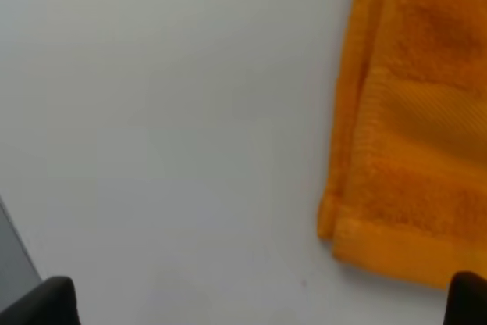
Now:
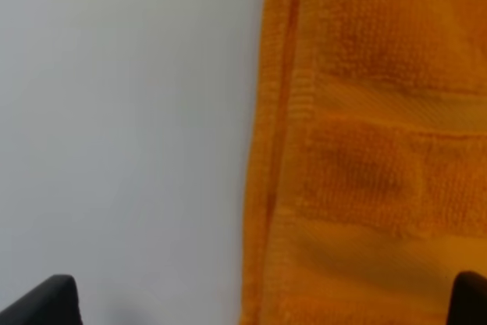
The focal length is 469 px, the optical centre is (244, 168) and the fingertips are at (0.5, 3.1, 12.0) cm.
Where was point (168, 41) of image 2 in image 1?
out of view
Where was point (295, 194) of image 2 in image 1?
[389, 53]
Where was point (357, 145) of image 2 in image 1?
[445, 2]
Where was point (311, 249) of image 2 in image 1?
[397, 112]
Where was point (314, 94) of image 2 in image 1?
out of view
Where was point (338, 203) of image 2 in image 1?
[427, 62]
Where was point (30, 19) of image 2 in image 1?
out of view
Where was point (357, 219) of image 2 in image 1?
[443, 79]
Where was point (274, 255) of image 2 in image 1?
[364, 115]
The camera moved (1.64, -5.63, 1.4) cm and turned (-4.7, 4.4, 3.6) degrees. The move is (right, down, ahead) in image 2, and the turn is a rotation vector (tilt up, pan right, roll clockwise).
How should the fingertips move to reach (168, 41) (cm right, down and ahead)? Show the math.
In image 1: out of view, so can't triangulate
Depth ≈ 12.8 cm
Right of the camera = (x − centre x) × depth / focal length = (168 − 244) × 12.8 / 469 = -2.1 cm
Down from the camera = (y − centre y) × depth / focal length = (41 − 168) × 12.8 / 469 = -3.5 cm
From the fingertips = (right, down, depth) − fingertips = (-2.1, -3.5, 12.8) − (0.5, 3.1, 12.0) = (-2.6, -6.6, 0.8) cm
Would closing now pinch that exact spot? no
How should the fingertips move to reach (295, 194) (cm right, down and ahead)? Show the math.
In image 1: (389, 53)
Lens distortion: small
Without the rotation = (389, 53) rotated by (4.7, -4.4, -3.6) degrees = (345, 6)
Shift in y = 6 − 194 = -188 px
Pixels from centre = 6 − 168 = -162 px
Depth = (focal length × move down − pixels from centre × move ahead) / shift = (469 × (-5.63) − (-162) × 1.4) / (-188) = (-2640.47 − (-226.8)) / (-188) = -2413.67 / (-188) = 12.8 cm
Right of the camera = (x − centre x) × depth / focal length = (295 − 244) × 12.8 / 469 = 1.4 cm
Down from the camera = (y − centre y) × depth / focal length = (194 − 168) × 12.8 / 469 = 0.7 cm
From the fingertips = (right, down, depth) − fingertips = (1.4, 0.7, 12.8) − (0.5, 3.1, 12.0) = (0.9, -2.4, 0.8) cm
Would closing now pinch that exact spot? no
